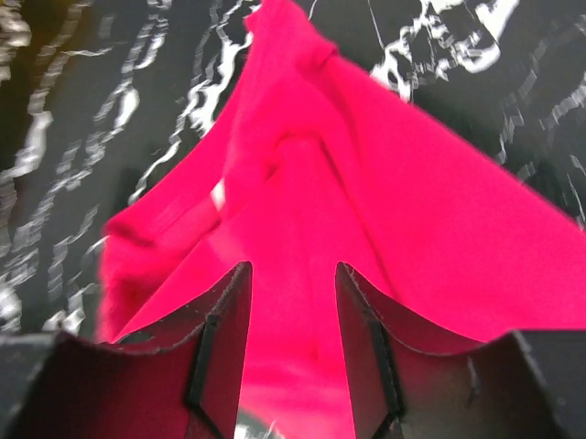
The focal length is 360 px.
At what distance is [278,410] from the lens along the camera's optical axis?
23.3 centimetres

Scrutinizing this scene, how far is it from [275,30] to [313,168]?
0.083 m

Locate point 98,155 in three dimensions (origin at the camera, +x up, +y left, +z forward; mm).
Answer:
(48, 141, 253)

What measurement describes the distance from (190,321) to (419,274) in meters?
0.163

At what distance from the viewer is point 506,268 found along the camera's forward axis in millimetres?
208

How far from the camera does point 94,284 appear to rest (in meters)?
0.267

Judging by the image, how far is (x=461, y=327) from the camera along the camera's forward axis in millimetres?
214

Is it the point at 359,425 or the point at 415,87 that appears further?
the point at 415,87

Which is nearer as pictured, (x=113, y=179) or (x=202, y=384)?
(x=202, y=384)

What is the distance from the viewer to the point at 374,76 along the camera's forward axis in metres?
0.214

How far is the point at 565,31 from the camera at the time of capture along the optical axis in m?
0.194

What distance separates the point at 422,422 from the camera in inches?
2.30

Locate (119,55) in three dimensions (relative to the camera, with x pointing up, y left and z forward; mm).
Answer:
(115, 121, 242)

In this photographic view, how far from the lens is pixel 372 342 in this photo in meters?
0.082

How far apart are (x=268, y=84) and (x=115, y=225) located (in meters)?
0.141

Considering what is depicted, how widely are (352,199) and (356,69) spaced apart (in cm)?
7.5

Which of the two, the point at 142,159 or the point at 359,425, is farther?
the point at 142,159

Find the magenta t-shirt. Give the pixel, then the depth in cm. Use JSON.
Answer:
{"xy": [385, 238], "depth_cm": 21.5}
